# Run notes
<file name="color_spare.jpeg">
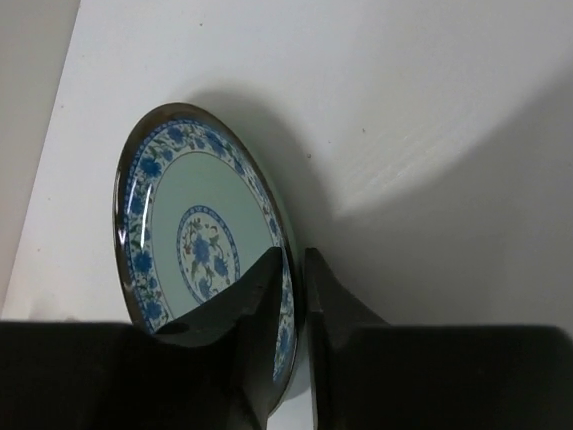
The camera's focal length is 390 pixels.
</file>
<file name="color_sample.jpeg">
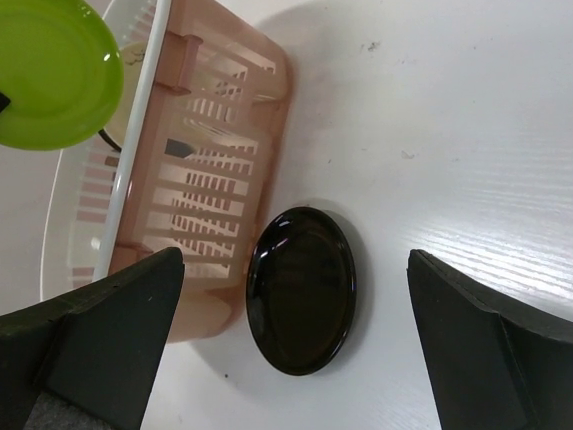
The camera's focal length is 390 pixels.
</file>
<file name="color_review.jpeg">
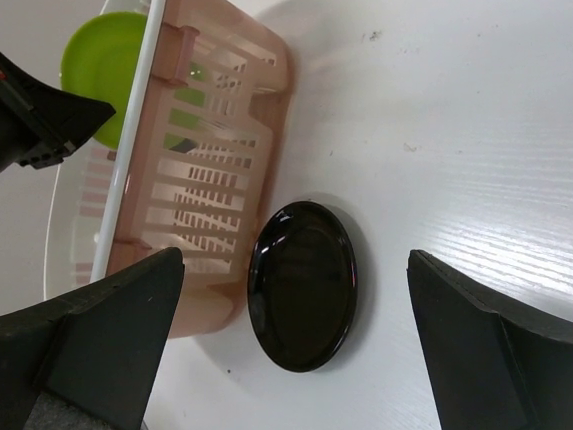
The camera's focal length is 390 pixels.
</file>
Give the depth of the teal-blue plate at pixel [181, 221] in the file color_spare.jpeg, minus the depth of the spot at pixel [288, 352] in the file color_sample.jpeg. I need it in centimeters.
-16.3cm
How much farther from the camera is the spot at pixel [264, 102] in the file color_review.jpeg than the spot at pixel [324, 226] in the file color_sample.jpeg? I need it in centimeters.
6.0cm
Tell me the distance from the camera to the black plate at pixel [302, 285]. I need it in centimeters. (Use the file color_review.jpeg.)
Around 36.0cm
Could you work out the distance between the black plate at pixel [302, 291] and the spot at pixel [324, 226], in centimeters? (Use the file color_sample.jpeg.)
Around 6.6cm
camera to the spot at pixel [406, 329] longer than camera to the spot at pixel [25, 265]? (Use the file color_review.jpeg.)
Nope
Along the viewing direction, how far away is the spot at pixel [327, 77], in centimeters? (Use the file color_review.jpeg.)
Around 38.7cm
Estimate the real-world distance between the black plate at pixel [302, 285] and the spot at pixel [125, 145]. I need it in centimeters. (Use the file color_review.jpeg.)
Around 19.0cm
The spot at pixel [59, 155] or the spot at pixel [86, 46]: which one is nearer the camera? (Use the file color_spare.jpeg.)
The spot at pixel [86, 46]
